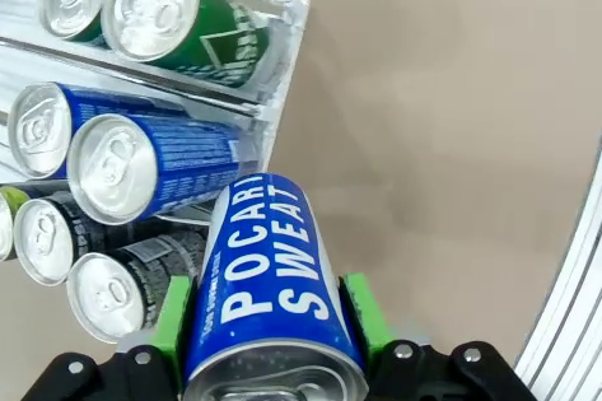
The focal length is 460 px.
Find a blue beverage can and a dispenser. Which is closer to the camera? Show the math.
Blue beverage can: at (261, 284), depth ≈ 12.1 cm
Dispenser: at (283, 37), depth ≈ 30.3 cm
Compare the depths: 12.1 < 30.3
Answer: blue beverage can
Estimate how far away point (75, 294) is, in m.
0.233
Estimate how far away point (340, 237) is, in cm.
31.6
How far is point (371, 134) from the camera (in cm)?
30.6
